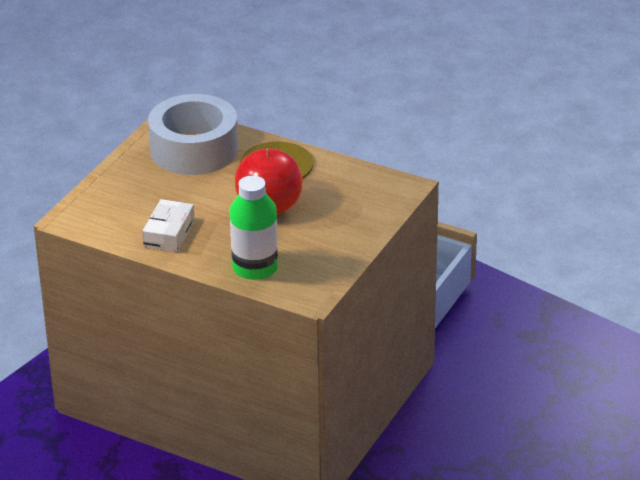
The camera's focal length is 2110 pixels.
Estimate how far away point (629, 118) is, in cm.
487.1
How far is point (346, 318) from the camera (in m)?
2.441
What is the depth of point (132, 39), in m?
5.180
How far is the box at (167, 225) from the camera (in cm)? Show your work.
Actual span: about 5.1 cm
Edges: (147, 222), (189, 229)
Span in pixels = sqrt((189 - 147)^2 + (229 - 222)^2) = 43 px
Depth = focal length * actual span / span in pixels = 2110 * 5.1 / 43 = 250.3 cm
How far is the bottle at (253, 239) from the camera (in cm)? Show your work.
Actual span: about 12.5 cm
Edges: (251, 176), (255, 279)
Span in pixels = sqrt((255 - 251)^2 + (279 - 176)^2) = 103 px
Depth = focal length * actual span / span in pixels = 2110 * 12.5 / 103 = 256.1 cm
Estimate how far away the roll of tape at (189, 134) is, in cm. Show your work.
Actual span: about 10.9 cm
Edges: (149, 134), (237, 134)
Span in pixels = 237 - 149 = 88 px
Depth = focal length * actual span / span in pixels = 2110 * 10.9 / 88 = 261.4 cm
